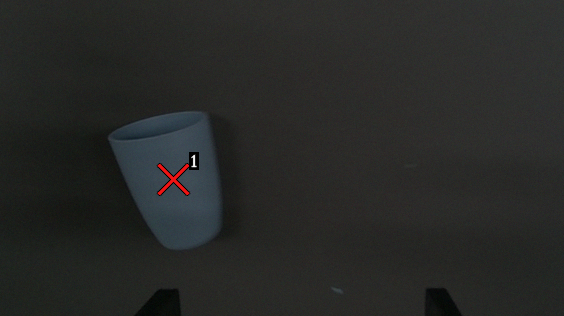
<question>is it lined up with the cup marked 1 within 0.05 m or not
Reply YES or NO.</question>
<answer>NO</answer>
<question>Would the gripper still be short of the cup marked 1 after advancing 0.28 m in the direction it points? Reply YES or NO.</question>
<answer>NO</answer>
